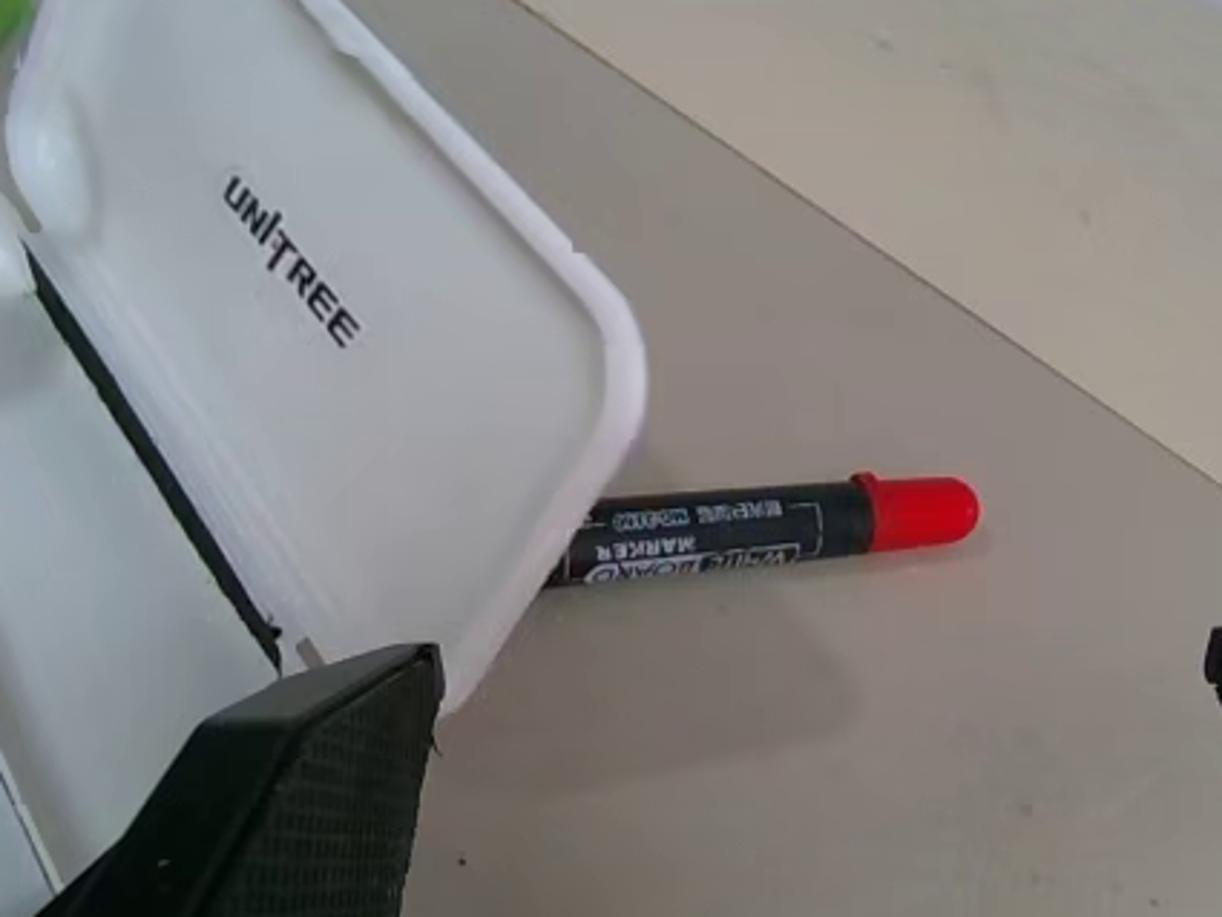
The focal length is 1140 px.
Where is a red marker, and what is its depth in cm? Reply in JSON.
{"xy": [763, 527], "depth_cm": 25.0}
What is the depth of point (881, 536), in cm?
26.5
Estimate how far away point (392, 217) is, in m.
0.188
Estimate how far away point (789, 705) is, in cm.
24.5
